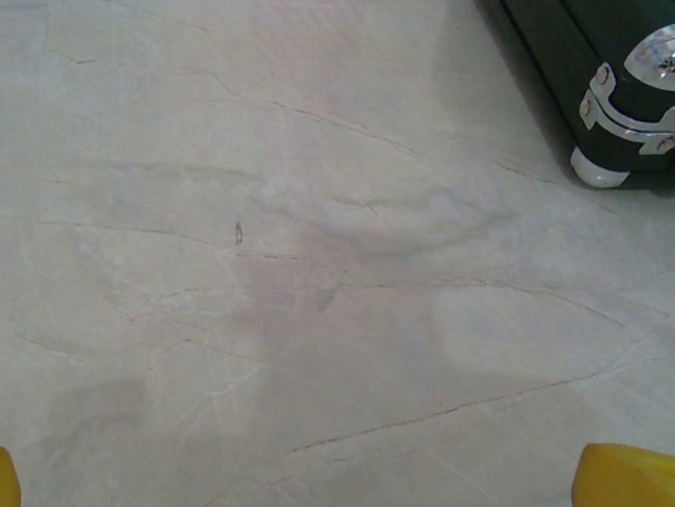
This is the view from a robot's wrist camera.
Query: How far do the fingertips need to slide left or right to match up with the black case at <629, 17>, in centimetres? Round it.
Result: right by 12cm
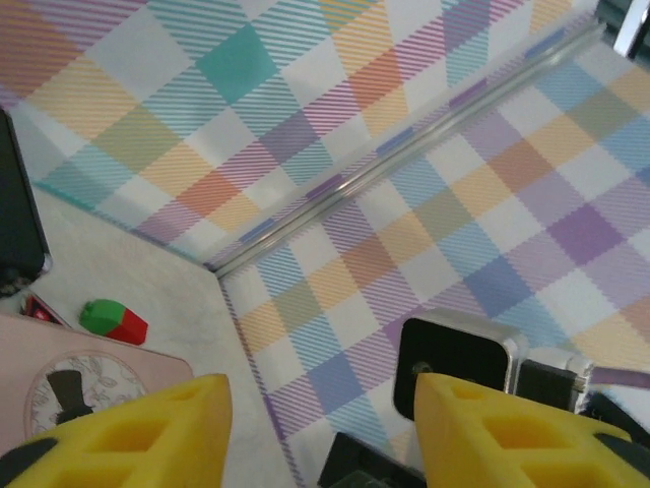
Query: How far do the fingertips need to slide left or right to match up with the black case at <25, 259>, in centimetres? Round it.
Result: left by 25cm
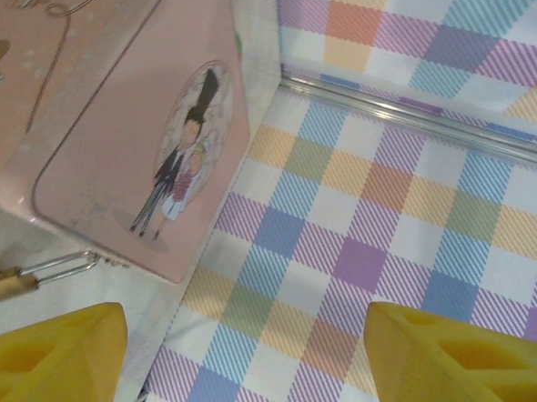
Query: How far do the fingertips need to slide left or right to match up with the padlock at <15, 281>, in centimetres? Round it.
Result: left by 15cm
